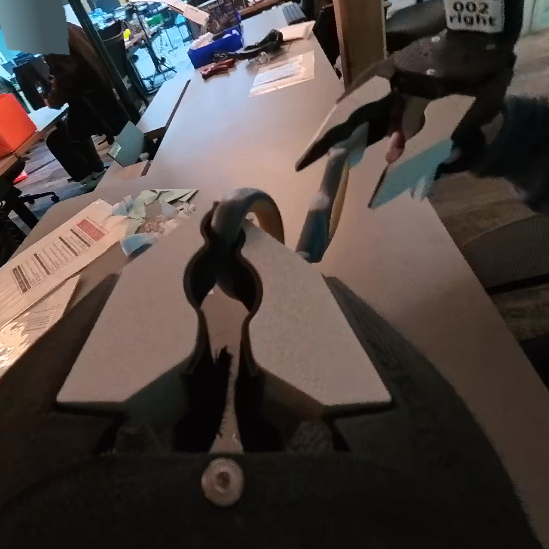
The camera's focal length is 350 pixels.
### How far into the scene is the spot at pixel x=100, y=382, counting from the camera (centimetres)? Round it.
7 centimetres

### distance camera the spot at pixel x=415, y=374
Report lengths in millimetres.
77 millimetres

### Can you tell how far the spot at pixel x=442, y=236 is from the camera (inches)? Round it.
16 inches

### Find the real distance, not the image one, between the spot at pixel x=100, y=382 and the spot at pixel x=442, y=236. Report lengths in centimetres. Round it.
41 centimetres

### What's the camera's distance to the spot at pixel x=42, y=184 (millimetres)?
3400 millimetres

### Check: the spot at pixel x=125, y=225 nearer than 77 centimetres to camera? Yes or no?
yes

